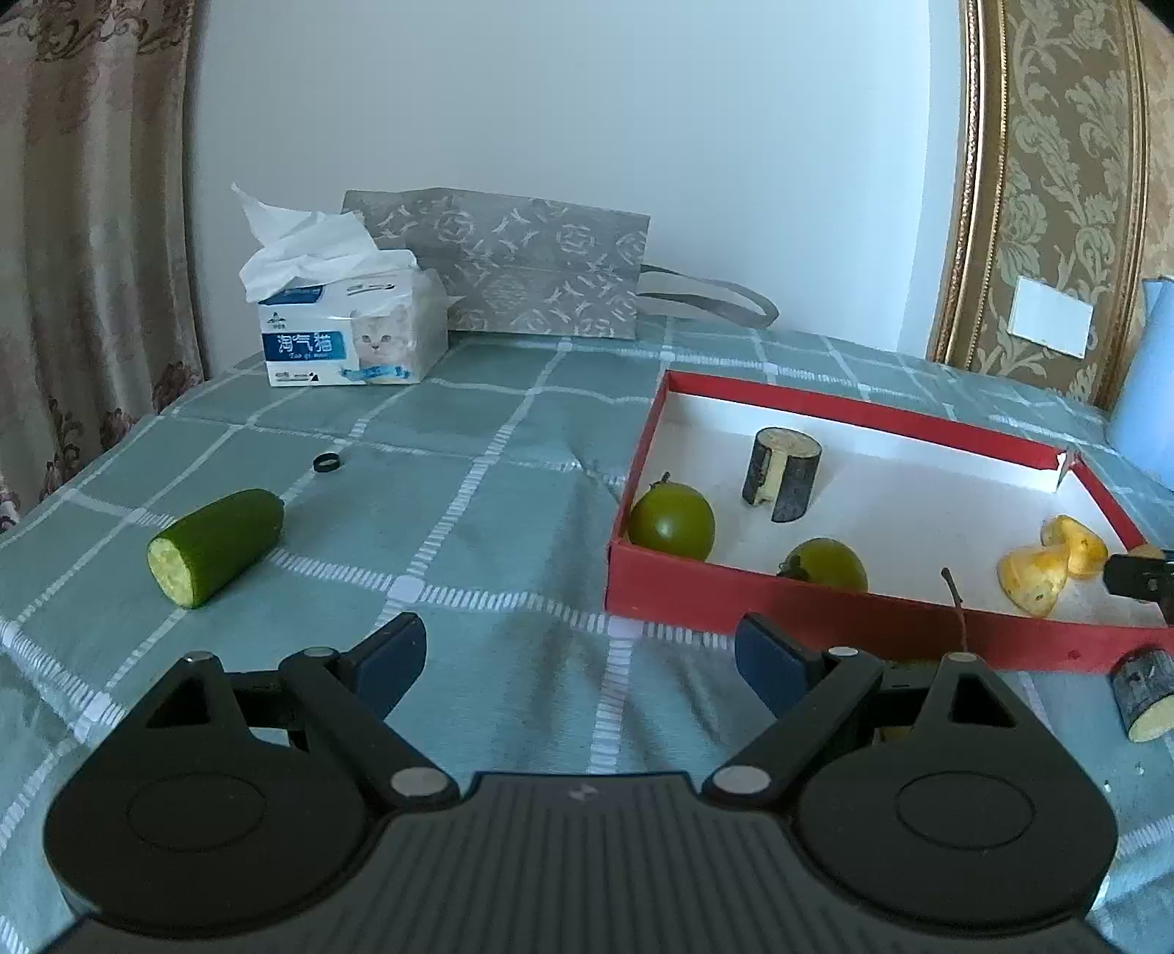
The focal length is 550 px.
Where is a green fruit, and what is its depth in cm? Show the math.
Location: (670, 518)
Edge pixels: (635, 505), (714, 524)
Apparent span = sqrt((714 - 635)**2 + (524 - 505)**2) = 81 px
Real span ~ 3.2 cm
Depth = focal length * real span / apparent span = 550 * 3.2 / 81 = 21.7 cm
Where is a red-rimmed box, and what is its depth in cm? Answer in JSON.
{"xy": [992, 465], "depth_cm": 30.7}
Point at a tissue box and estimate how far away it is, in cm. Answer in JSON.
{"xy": [376, 329], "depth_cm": 36.3}
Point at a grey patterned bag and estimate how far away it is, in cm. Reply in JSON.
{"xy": [532, 266], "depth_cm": 46.6}
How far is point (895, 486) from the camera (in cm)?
29.5
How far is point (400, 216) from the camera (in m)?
0.444
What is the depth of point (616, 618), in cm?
20.4
